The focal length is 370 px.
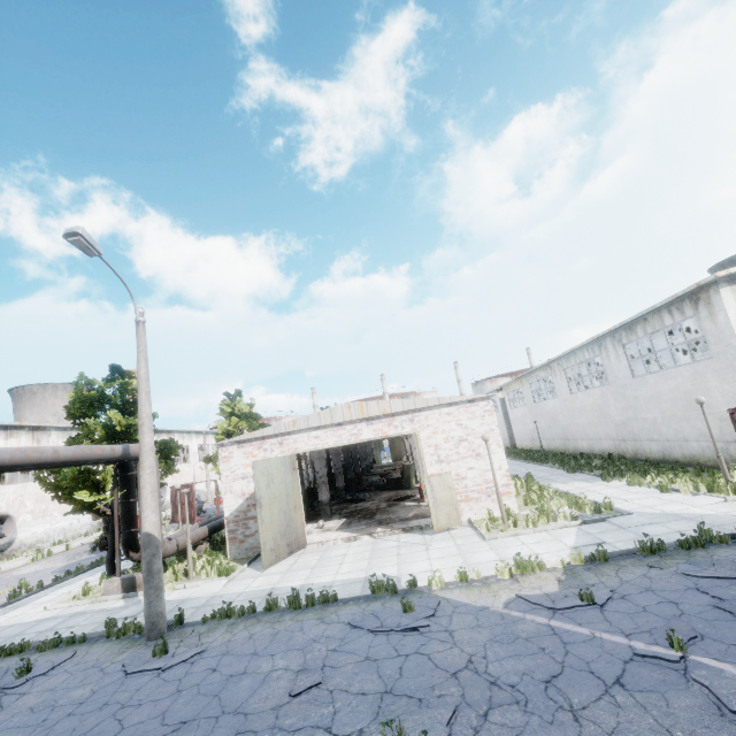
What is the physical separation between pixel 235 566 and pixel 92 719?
8.53 meters

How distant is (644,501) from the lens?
13.8 m

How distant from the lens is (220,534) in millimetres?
21844

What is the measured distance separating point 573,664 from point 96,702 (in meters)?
8.64

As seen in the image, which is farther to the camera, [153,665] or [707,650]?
[153,665]

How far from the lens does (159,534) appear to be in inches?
391

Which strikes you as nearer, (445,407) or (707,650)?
(707,650)

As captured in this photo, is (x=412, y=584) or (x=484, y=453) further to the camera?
(x=484, y=453)

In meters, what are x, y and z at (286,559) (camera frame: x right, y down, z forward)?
(-3.19, 7.54, 14.49)

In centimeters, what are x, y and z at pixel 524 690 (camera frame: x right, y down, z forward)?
(229, 471, 537)

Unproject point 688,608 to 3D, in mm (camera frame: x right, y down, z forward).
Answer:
(5796, 4360, 6660)

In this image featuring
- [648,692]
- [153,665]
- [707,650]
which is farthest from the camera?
[153,665]

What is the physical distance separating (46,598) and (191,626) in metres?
10.5

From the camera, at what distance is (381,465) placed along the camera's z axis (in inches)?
2356

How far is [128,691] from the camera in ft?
23.5

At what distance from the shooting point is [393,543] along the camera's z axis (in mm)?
14125

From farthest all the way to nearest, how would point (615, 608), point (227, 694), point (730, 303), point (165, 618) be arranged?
1. point (730, 303)
2. point (165, 618)
3. point (615, 608)
4. point (227, 694)

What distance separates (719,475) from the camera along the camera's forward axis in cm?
1393

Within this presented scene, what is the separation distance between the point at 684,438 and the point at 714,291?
755 centimetres

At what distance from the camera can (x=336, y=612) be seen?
903cm

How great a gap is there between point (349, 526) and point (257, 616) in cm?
886

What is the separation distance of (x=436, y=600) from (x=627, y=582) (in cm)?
415

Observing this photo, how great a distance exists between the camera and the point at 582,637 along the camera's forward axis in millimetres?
6367
